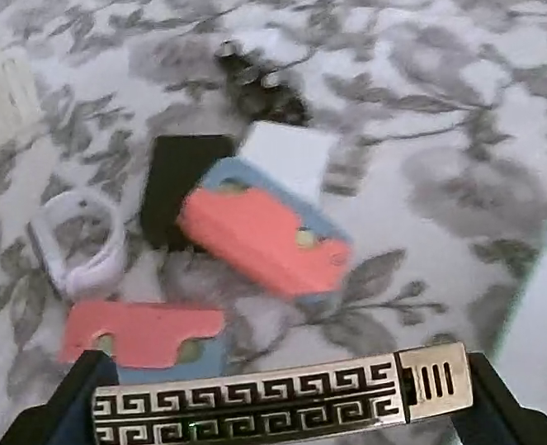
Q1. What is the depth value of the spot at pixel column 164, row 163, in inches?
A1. 9.4 inches.

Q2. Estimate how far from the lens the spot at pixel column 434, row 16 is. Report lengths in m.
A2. 0.332 metres.

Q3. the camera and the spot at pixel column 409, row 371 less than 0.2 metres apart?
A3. Yes.

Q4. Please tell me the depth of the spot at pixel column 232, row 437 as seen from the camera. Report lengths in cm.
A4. 9.1 centimetres.

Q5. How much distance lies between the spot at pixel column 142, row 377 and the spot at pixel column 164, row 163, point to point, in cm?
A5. 10.2 centimetres.

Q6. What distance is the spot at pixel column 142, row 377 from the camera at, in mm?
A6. 189 millimetres.

